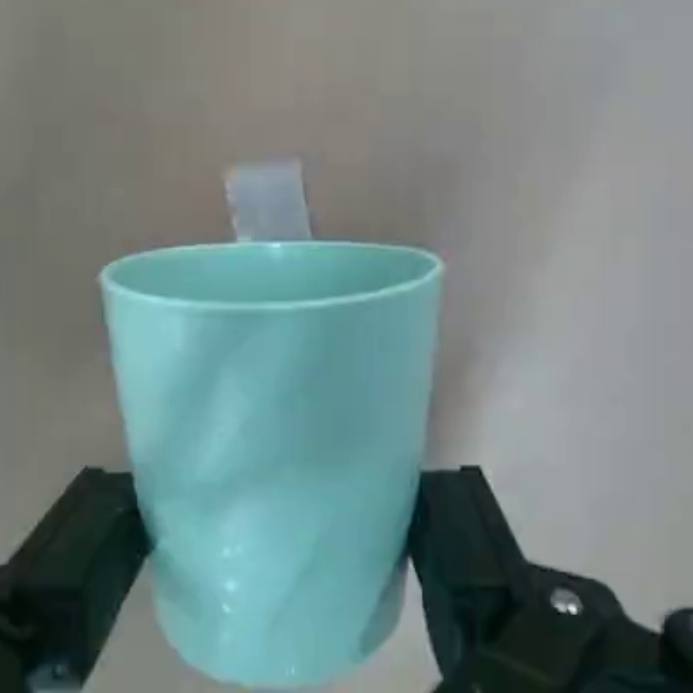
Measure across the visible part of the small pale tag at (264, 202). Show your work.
Actual size ≈ 3.0 cm
Endpoints: (228, 207), (304, 198)
Size in pixels = √((304 - 228)² + (207 - 198)²) = 77 px
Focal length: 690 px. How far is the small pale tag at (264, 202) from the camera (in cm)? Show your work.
Depth = focal length × actual size / size in pixels = 690 × 3.0 / 77 = 26.9 cm
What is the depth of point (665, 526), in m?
0.253
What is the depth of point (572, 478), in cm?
25.6
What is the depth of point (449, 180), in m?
0.265
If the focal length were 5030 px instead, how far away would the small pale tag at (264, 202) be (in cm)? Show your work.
Depth = focal length × actual size / size in pixels = 5030 × 3.0 / 77 = 196.0 cm
